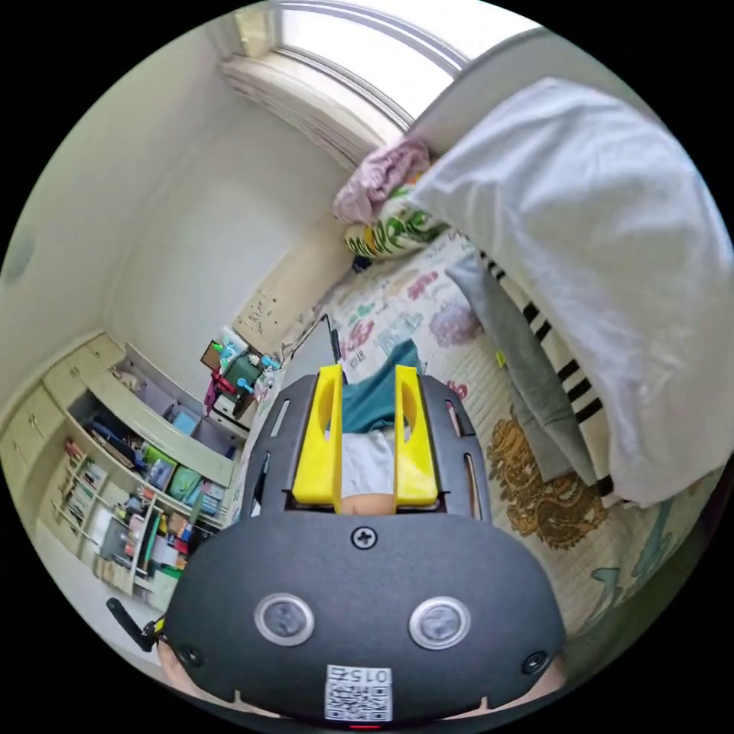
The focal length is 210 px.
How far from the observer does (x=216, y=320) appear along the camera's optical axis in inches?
102.62

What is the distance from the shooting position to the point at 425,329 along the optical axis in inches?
26.20

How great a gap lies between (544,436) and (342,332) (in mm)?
1183

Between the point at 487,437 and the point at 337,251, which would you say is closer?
the point at 487,437

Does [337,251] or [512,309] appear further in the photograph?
[337,251]

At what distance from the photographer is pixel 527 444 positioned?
0.269m

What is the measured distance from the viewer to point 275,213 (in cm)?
211.4

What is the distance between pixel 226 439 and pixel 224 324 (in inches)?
89.34

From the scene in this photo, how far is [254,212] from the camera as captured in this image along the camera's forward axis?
204.8 centimetres

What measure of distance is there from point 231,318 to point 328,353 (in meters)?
2.359

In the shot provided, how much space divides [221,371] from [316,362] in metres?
2.152

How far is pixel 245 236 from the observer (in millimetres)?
2180

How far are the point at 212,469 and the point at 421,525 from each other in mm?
3993

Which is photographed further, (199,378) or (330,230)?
(199,378)

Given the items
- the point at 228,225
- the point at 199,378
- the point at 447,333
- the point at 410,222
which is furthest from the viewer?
the point at 199,378

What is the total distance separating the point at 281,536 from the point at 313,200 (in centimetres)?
306.7

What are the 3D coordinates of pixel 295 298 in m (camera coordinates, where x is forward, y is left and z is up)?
(2.641, 0.953, 1.004)

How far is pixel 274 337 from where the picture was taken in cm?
283.1

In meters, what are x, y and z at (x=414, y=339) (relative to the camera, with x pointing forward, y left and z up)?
(0.679, -0.150, 0.116)

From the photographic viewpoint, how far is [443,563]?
38 millimetres

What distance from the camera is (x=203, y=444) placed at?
2.929 m

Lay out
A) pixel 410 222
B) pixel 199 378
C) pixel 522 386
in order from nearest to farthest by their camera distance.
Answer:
pixel 522 386, pixel 410 222, pixel 199 378

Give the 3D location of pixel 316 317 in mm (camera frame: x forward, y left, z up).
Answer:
(2292, 573, 634)
